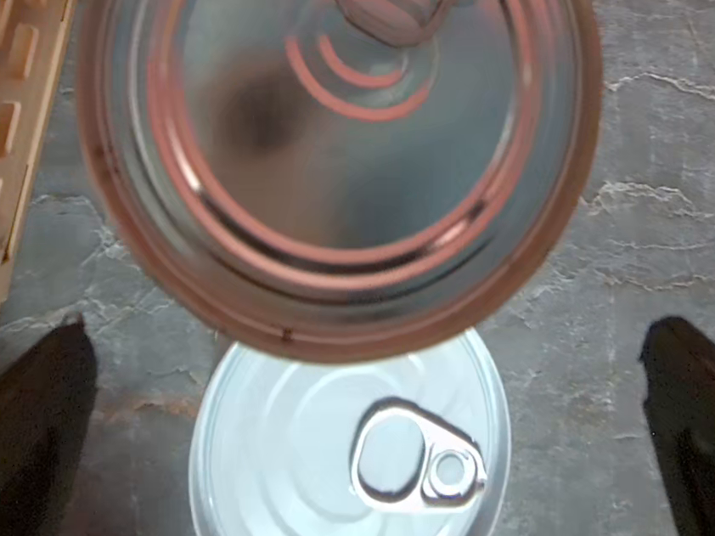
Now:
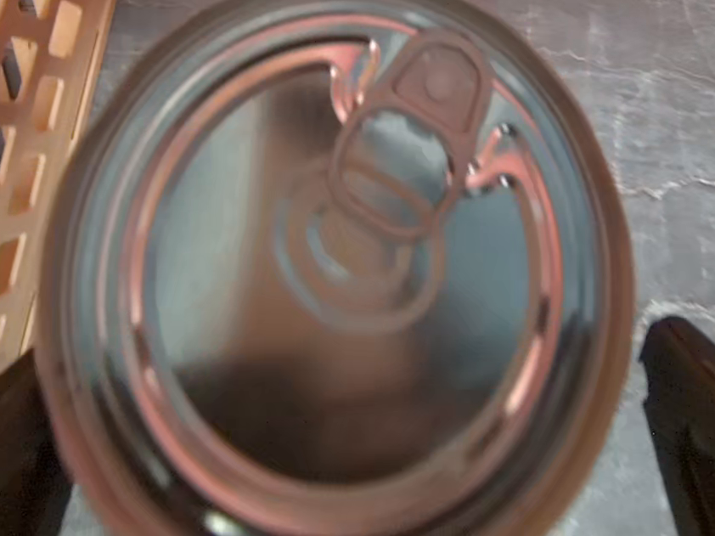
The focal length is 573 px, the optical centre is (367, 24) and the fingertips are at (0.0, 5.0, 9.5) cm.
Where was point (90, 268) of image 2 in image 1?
[123, 57]
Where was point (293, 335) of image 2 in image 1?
[303, 122]
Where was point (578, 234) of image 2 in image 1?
[556, 40]
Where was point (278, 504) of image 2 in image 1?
[290, 261]
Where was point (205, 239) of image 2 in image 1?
[226, 34]
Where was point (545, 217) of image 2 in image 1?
[527, 24]
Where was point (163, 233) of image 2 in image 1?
[188, 27]
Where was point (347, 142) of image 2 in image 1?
out of view
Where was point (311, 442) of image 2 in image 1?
[317, 211]
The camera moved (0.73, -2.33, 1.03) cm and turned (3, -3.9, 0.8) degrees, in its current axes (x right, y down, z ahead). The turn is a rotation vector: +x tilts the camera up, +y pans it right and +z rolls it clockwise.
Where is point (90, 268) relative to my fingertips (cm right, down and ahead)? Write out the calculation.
Same point in image 1: (123, 57)
Lens distortion: small
With the camera's turn undone = (123, 57) rotated by (-3, 3.9, -0.8) degrees = (168, 89)
Shift in y = 89 - 268 = -179 px
Pixels from centre = 89 - 24 = 65 px
Depth = (focal length * move down - pixels from centre * move ahead) / shift = (573 * (-2.33) - 65 * 1.03) / (-179) = (-1335.09 - 66.95) / (-179) = -1402.04 / (-179) = 7.8 cm
Right of the camera: about -3.8 cm
Down from the camera: about 3.1 cm
Offset = (right, down, depth) - fingertips = (-3.8, 3.1, 7.8) - (0.0, 5.0, 9.5) = (-3.8, -1.9, -1.7) cm
Between the fingers? no
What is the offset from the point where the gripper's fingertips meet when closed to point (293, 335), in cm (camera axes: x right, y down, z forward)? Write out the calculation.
Same point in image 1: (303, 122)
Lens distortion: small
With the camera's turn undone = (303, 122) rotated by (-3, 3.9, -0.8) degrees = (343, 153)
Shift in y = 153 - 335 = -182 px
Pixels from centre = 153 - 24 = 129 px
Depth = (focal length * move down - pixels from centre * move ahead) / shift = (573 * (-2.33) - 129 * 1.03) / (-182) = (-1335.09 - 132.87) / (-182) = -1467.96 / (-182) = 8.1 cm
Right of the camera: about -1.0 cm
Down from the camera: about 4.1 cm
Offset = (right, down, depth) - fingertips = (-1.0, 4.1, 8.1) - (0.0, 5.0, 9.5) = (-1.0, -0.9, -1.4) cm
Between the fingers? maybe
